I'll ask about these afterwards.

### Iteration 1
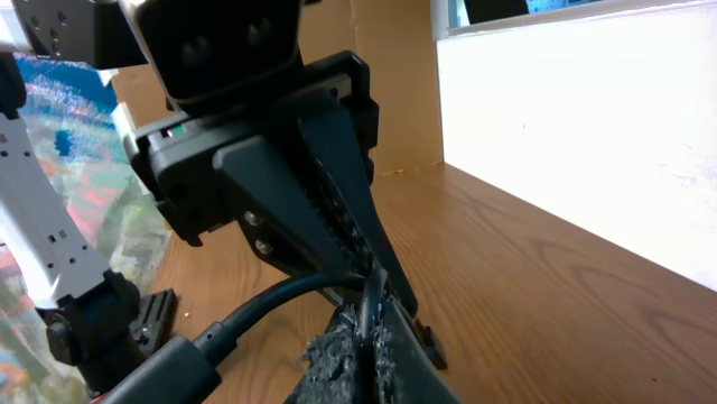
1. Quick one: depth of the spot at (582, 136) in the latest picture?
0.622 meters.
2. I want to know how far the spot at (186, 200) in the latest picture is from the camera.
0.138 meters.

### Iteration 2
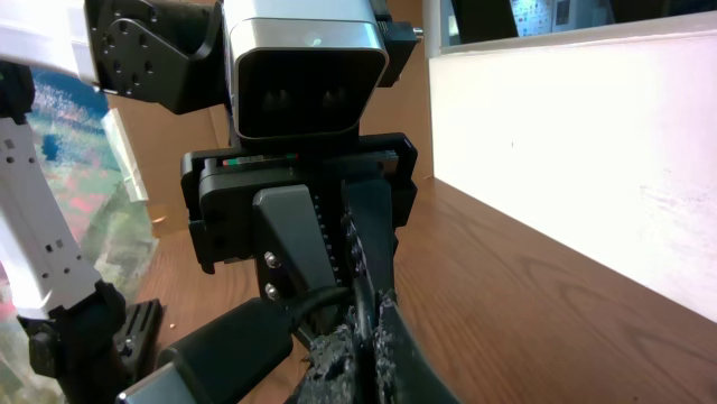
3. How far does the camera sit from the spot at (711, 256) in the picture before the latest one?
0.471 meters.
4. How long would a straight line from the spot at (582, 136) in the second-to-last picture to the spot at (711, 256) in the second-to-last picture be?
0.249 meters.

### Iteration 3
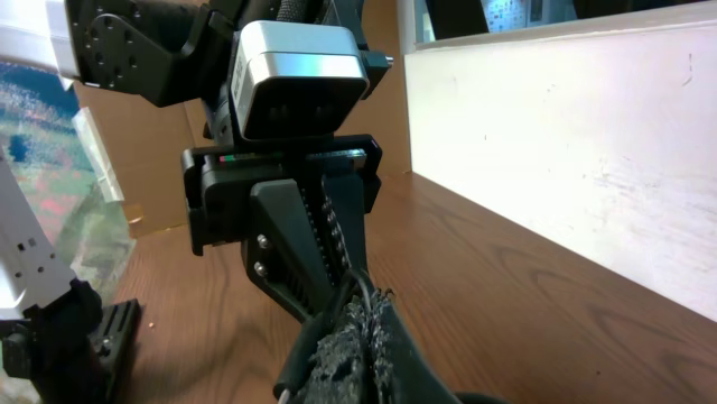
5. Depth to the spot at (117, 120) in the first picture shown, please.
0.864 meters.

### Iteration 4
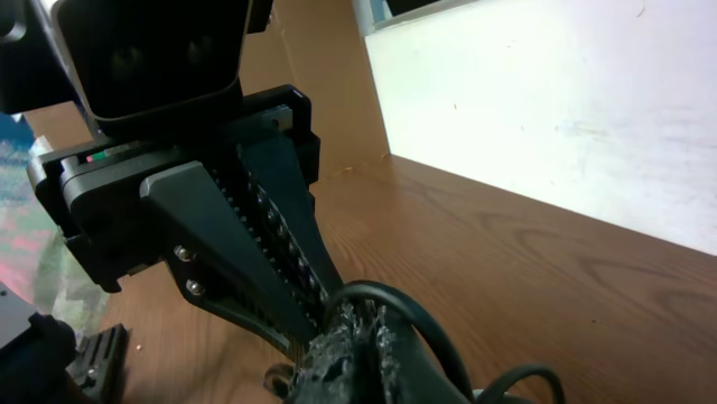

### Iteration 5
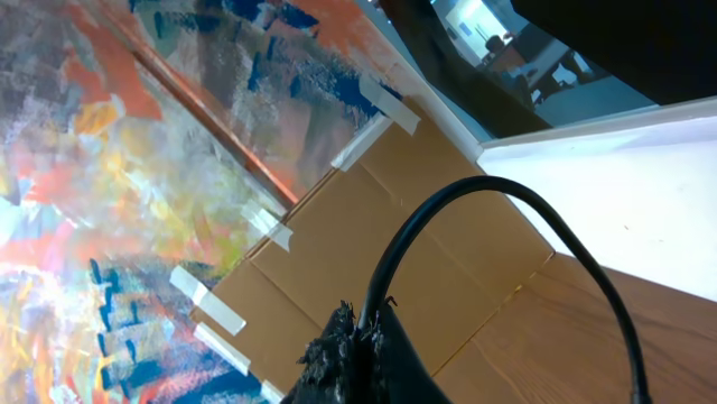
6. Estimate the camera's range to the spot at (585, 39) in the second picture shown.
0.578 meters.
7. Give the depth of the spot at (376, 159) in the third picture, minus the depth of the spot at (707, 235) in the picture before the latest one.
-0.237 meters.

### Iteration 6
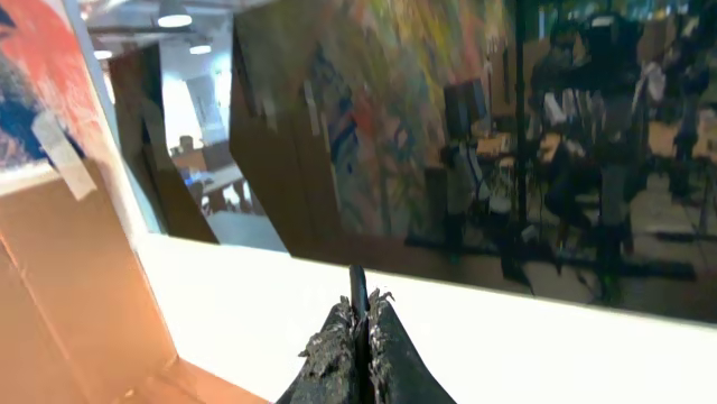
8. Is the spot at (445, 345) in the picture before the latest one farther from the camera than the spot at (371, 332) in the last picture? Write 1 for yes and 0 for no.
1
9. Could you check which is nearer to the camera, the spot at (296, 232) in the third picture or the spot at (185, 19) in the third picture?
The spot at (296, 232) in the third picture.
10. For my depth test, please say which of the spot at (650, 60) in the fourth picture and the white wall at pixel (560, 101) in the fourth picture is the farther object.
The white wall at pixel (560, 101) in the fourth picture.
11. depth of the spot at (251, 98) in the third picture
0.118 meters.
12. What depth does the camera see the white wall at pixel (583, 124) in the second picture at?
0.600 meters.
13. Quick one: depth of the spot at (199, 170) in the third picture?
0.160 meters.
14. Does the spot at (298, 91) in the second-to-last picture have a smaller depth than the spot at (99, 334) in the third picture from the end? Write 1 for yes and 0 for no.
0
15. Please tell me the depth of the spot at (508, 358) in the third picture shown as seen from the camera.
0.444 meters.
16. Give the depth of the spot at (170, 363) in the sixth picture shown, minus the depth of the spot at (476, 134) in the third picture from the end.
0.282 meters.
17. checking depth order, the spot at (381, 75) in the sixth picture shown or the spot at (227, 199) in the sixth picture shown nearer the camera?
The spot at (381, 75) in the sixth picture shown.
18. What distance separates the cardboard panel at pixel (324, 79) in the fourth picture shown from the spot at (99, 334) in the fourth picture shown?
0.766 meters.
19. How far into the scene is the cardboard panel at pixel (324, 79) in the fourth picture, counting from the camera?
0.999 meters.
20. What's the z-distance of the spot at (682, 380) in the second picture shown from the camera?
0.399 meters.
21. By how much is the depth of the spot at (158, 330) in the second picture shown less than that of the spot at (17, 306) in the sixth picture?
0.175 meters.
